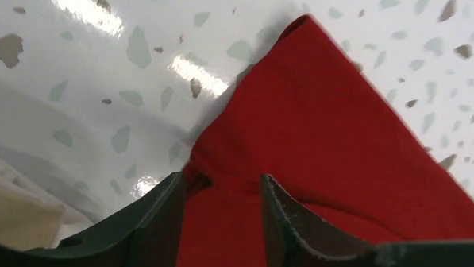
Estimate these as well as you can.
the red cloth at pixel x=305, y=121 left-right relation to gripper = right
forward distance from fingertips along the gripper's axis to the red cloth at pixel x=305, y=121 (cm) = 6.9
